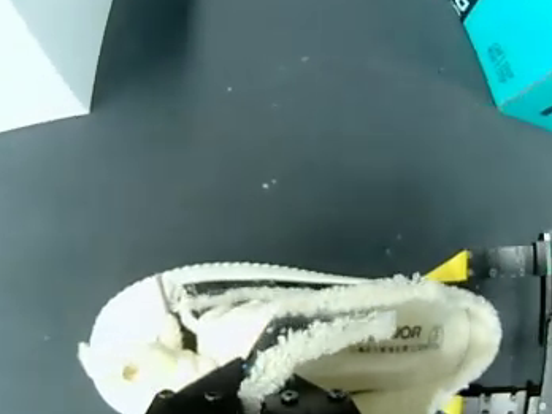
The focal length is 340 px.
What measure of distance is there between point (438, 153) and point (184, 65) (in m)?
0.22

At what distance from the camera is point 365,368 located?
0.18 metres

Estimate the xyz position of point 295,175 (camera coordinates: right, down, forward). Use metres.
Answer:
(0.014, -0.023, 0.238)

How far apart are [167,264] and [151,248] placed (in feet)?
0.05

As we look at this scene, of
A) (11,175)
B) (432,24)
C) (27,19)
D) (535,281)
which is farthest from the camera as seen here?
(432,24)

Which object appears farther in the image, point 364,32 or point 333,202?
point 364,32

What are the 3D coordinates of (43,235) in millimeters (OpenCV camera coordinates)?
(-166, 17, 199)

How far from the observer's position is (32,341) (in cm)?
17.9

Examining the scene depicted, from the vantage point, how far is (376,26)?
0.29 m

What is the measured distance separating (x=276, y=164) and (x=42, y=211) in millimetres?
177

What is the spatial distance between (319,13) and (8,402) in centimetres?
43.0

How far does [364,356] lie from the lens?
0.593 feet

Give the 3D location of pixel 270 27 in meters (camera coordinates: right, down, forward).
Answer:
(-0.002, -0.159, 0.267)

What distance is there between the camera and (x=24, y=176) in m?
0.20

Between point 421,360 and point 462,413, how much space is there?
5.5 centimetres

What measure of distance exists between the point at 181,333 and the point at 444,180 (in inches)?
9.26

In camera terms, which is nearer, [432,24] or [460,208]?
[460,208]

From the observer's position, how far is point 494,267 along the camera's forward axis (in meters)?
0.19

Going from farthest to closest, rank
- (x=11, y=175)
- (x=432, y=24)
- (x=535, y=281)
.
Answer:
(x=432, y=24) > (x=535, y=281) > (x=11, y=175)

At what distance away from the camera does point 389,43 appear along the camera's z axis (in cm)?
28.5

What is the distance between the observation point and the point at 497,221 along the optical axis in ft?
0.85

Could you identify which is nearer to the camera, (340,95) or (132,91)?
(132,91)

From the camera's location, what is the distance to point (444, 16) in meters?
0.31
